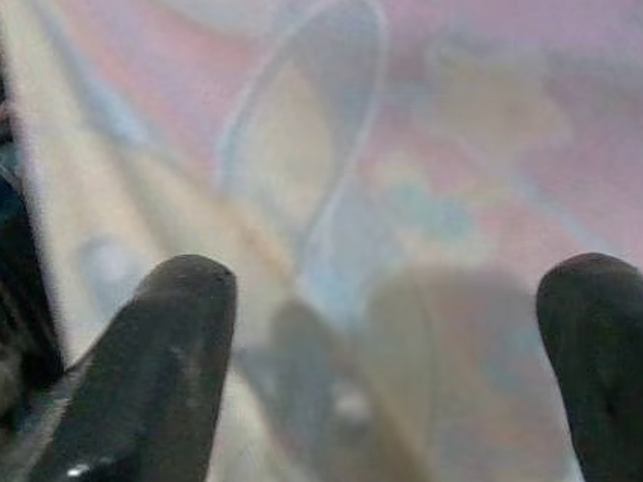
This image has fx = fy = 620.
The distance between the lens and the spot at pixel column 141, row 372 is 2.6 in.
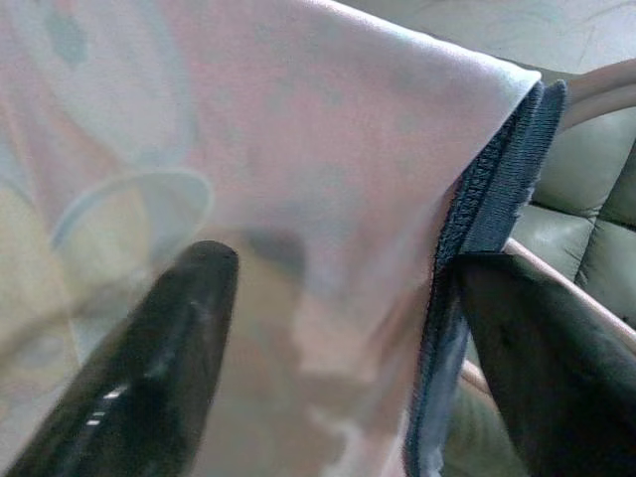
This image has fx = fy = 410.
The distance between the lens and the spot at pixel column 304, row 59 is 3.6 in.
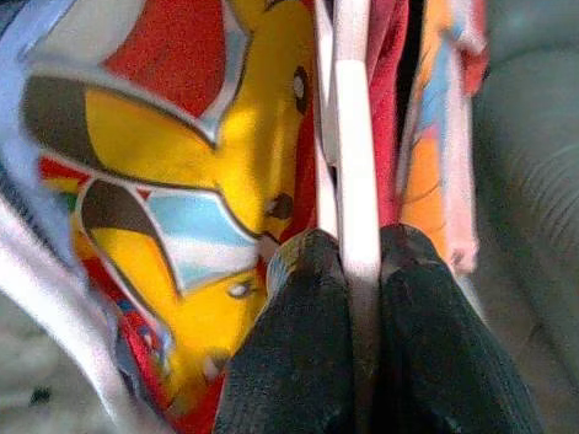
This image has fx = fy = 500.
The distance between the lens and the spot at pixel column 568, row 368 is 29.7 in.
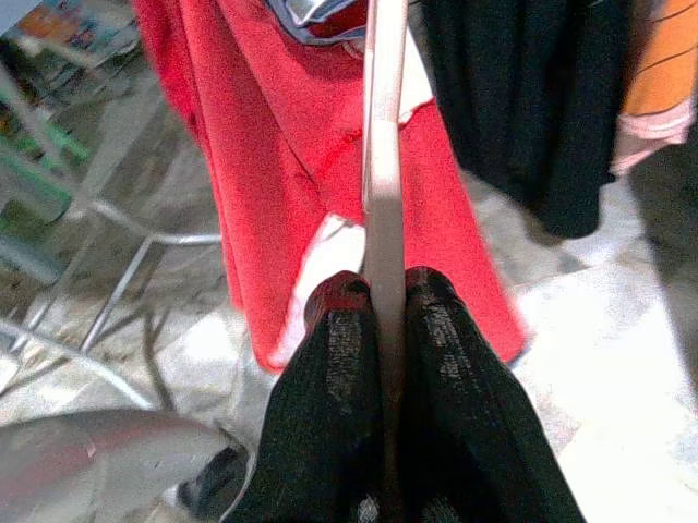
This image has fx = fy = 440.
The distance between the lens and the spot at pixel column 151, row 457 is 15.8 in.
